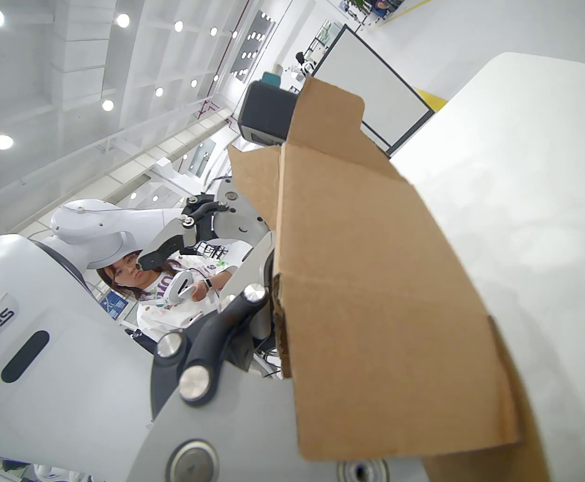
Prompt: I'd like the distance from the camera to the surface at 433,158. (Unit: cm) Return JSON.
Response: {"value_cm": 37.8}

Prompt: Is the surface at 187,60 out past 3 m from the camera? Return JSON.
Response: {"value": true}

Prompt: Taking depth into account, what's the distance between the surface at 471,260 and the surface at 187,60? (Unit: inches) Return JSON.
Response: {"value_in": 254.8}

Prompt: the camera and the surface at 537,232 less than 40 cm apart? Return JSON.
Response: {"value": true}

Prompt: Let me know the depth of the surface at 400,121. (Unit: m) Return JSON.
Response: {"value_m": 1.190}

